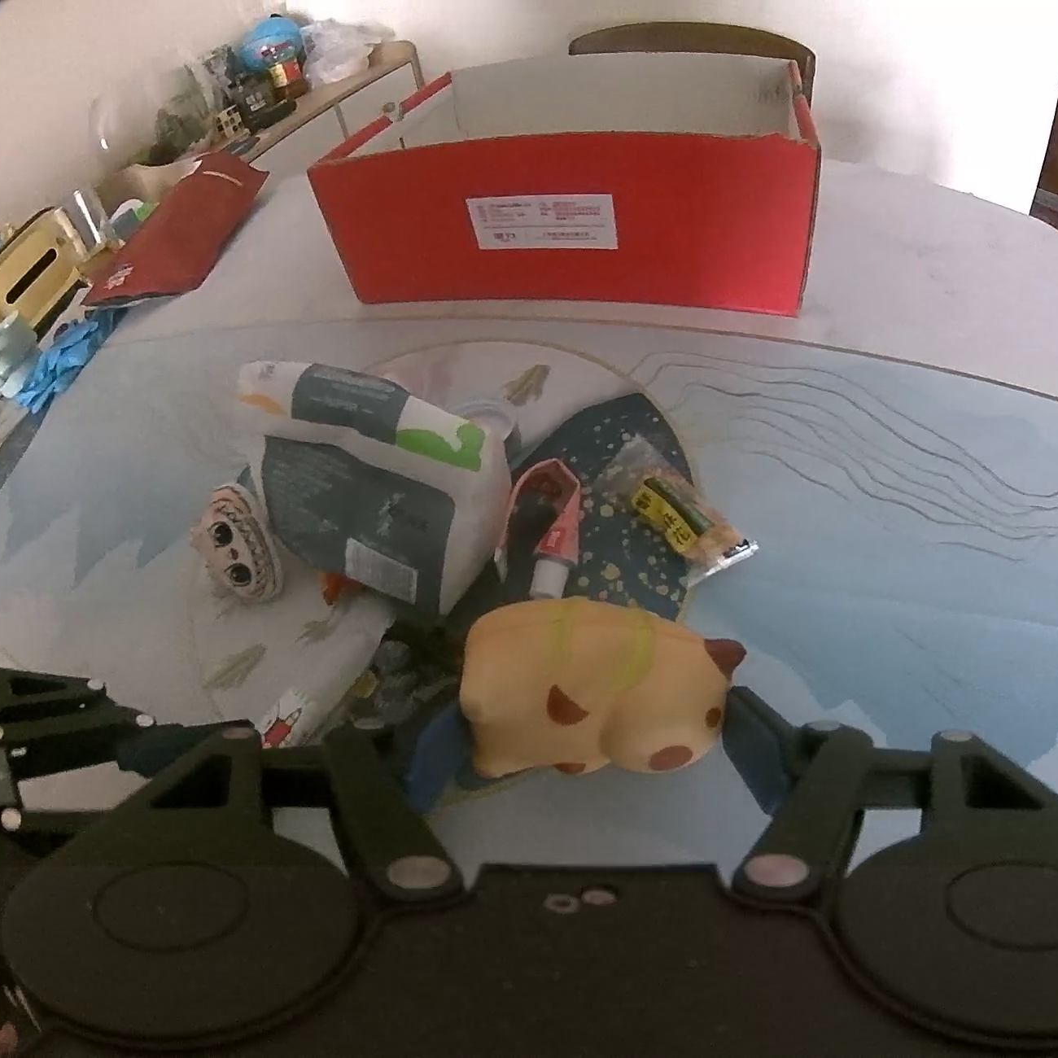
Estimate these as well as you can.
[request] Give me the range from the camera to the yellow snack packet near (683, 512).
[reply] about 223 mm
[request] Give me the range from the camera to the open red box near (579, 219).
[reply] about 277 mm
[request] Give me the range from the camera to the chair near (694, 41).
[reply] about 784 mm
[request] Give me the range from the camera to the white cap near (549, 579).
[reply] about 221 mm
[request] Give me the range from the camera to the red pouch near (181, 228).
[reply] about 448 mm
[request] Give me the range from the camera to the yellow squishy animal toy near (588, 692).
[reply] about 131 mm
